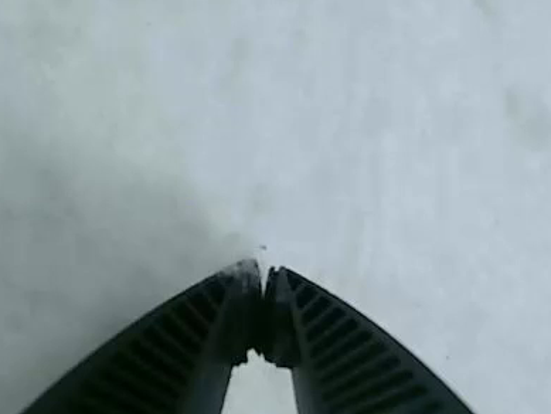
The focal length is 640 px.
Need depth of point (353, 210) from the camera. Measure in cm.

15.8 centimetres

What is the distance between the camera and point (446, 132) (cm)?

16.4 centimetres

Checking: how far is point (513, 271) from my camera right now (cm)?

17.3 centimetres

How far does point (513, 271) sit from point (446, 132) (cm)?

4.3 centimetres

